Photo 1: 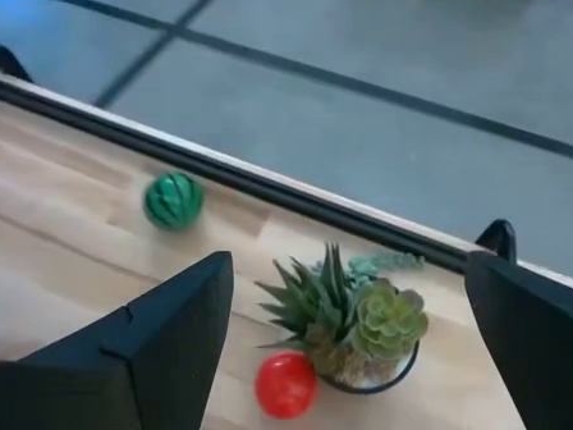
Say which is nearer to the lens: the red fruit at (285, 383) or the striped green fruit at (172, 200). red fruit
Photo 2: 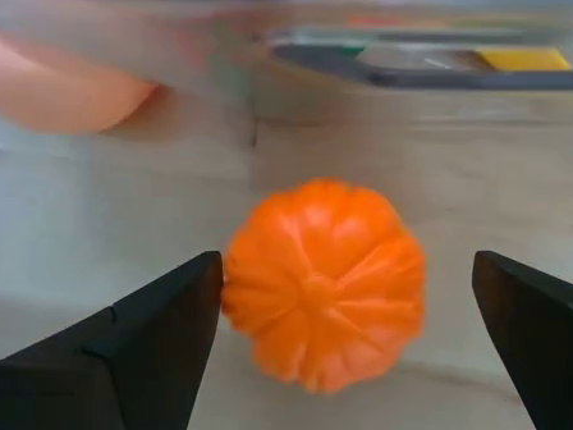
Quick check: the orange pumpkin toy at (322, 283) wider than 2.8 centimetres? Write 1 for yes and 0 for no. 1
